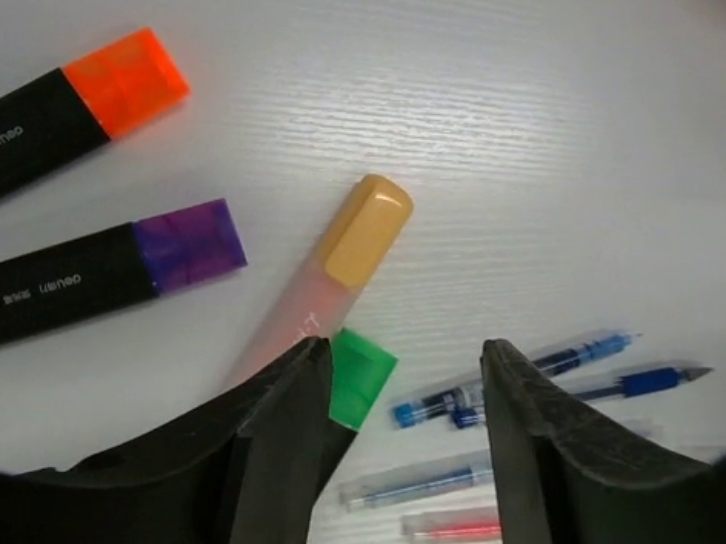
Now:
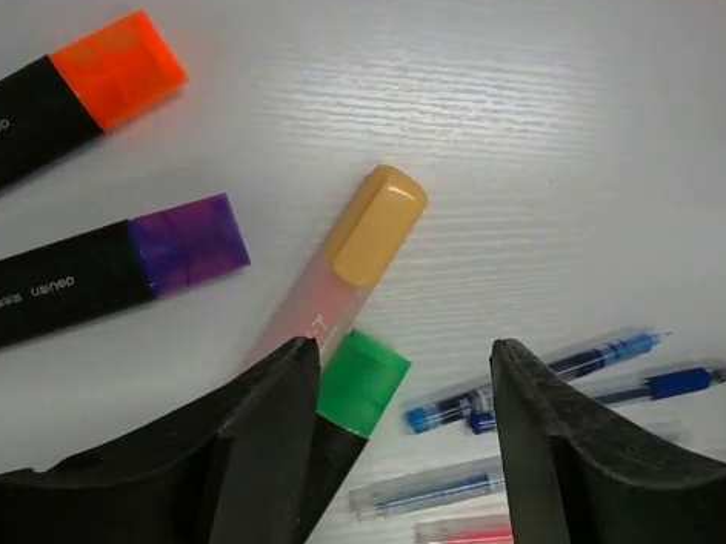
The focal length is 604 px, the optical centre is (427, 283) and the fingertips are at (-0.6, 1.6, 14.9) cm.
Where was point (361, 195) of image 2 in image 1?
[351, 202]
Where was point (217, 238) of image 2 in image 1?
[216, 240]
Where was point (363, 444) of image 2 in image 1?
[353, 438]
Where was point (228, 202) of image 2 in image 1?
[226, 206]
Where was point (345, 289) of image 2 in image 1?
[336, 290]
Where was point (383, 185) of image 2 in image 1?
[372, 193]
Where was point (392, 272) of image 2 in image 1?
[380, 275]
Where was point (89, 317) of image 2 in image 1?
[92, 314]
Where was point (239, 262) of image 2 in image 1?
[236, 263]
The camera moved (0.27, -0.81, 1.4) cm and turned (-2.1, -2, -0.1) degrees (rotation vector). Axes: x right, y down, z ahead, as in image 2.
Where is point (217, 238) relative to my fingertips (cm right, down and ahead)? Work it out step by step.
In image 1: (216, 240)
Lens distortion: small
Corrected for the turn = (216, 240) rotated by (2.1, 2, 0.1) degrees = (239, 218)
Parallax in x = 239 - 217 = 22 px
Pixels from centre = 239 - 427 = -188 px
Depth = (focal length * move right - pixels from centre * move ahead) / parallax = (604 * 0.27 - (-188) * 1.4) / 22 = (163.08 - (-263.2)) / 22 = 426.28 / 22 = 19.4 cm
Right of the camera = (x - centre x) * depth / focal length = (217 - 427) * 19.4 / 604 = -6.7 cm
Down from the camera = (y - centre y) * depth / focal length = (238 - 283) * 19.4 / 604 = -1.4 cm
Offset = (right, down, depth) - fingertips = (-6.7, -1.4, 19.4) - (-0.6, 1.6, 14.9) = (-6.1, -3.0, 4.5) cm
Between the fingers? no
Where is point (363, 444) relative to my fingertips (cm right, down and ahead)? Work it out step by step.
In image 1: (353, 438)
Lens distortion: small
Corrected for the turn = (353, 438) rotated by (2.1, 2, 0.1) degrees = (375, 414)
Parallax in y = 414 - 444 = -30 px
Pixels from centre = 414 - 283 = 131 px
Depth = (focal length * move down - pixels from centre * move ahead) / parallax = (604 * (-0.81) - 131 * 1.4) / (-30) = (-489.24 - 183.4) / (-30) = -672.64 / (-30) = 22.4 cm
Right of the camera = (x - centre x) * depth / focal length = (363 - 427) * 22.4 / 604 = -2.4 cm
Down from the camera = (y - centre y) * depth / focal length = (444 - 283) * 22.4 / 604 = 6.0 cm
Offset = (right, down, depth) - fingertips = (-2.4, 6.0, 22.4) - (-0.6, 1.6, 14.9) = (-1.8, 4.4, 7.5) cm
Between the fingers? no
